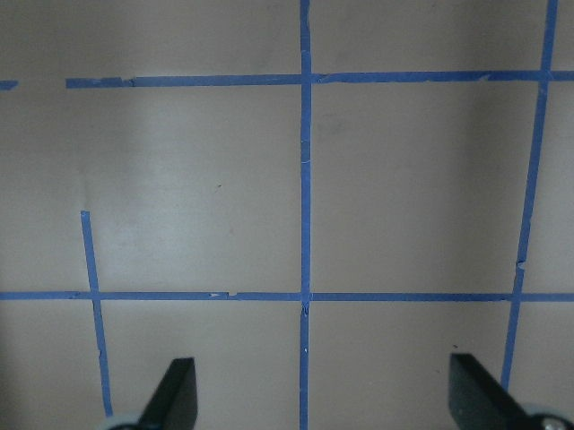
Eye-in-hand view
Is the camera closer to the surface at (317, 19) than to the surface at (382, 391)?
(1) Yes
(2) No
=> (1)
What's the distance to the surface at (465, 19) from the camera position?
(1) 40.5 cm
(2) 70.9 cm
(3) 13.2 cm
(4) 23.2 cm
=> (1)
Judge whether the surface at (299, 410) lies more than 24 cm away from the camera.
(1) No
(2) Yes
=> (2)
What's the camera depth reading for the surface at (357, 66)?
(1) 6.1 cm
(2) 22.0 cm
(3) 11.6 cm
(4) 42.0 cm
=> (4)
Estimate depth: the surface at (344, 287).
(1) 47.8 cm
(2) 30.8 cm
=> (1)
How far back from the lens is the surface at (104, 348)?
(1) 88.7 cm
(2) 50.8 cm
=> (2)
